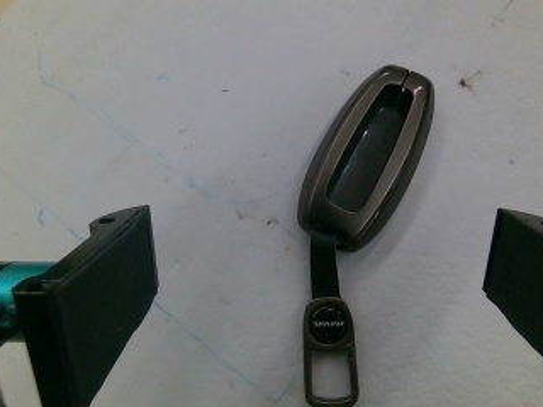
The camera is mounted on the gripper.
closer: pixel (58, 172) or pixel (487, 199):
Pixel (487, 199).
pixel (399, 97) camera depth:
0.16 m.
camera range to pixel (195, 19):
0.21 m.
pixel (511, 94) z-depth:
0.17 m.
